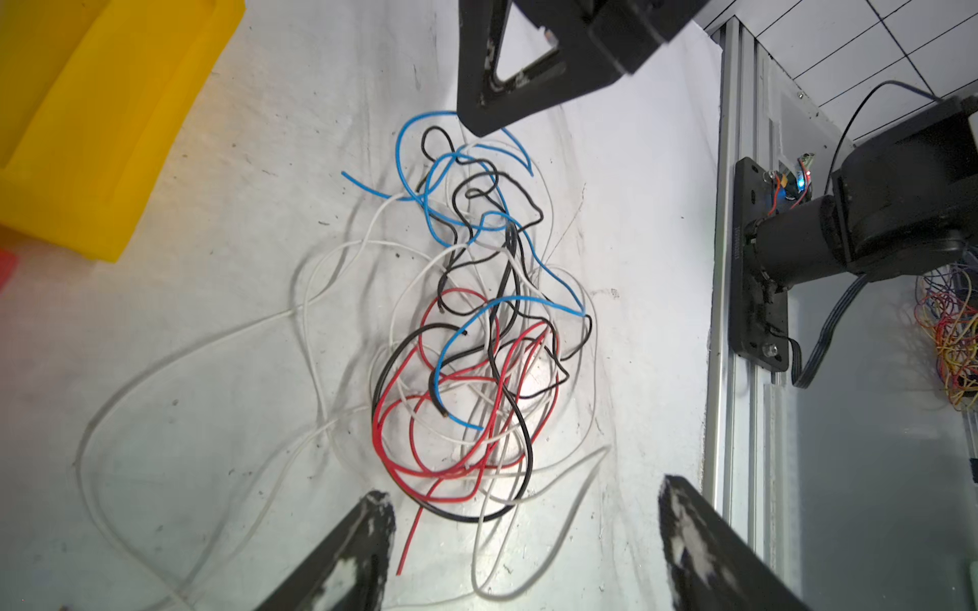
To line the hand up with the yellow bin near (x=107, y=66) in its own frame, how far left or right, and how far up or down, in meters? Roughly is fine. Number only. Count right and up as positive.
-0.12, 0.10
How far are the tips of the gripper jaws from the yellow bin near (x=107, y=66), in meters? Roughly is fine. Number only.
0.17
